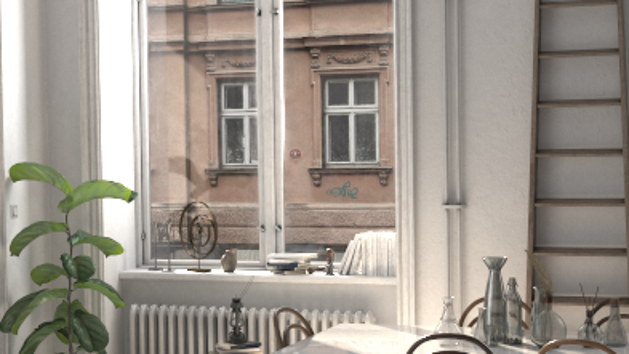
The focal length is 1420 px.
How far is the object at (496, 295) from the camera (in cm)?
661.9
